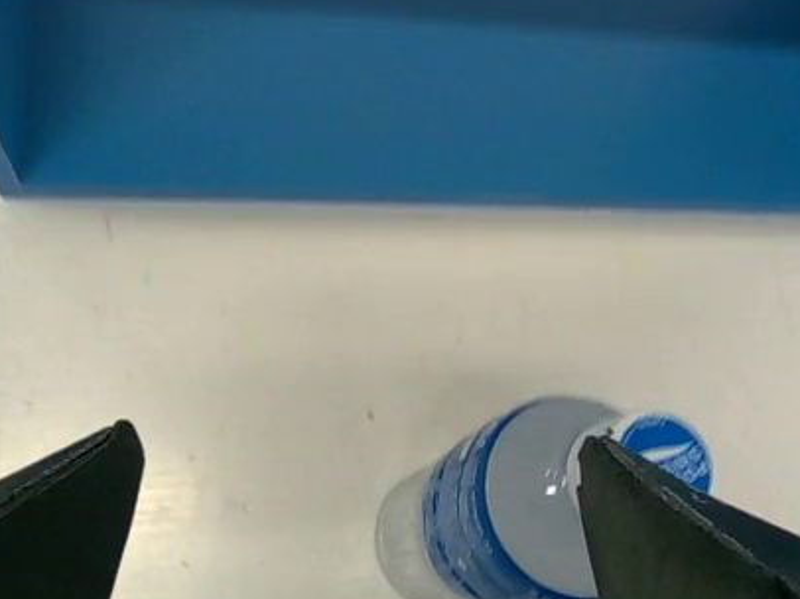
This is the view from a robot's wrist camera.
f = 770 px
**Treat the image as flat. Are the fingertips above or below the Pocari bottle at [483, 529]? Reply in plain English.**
The fingertips appear above the Pocari bottle at [483, 529] in the image.

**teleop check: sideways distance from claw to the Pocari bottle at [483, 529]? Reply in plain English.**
In the left-right direction, the Pocari bottle at [483, 529] is displaced from the claw by 3.3 cm right.

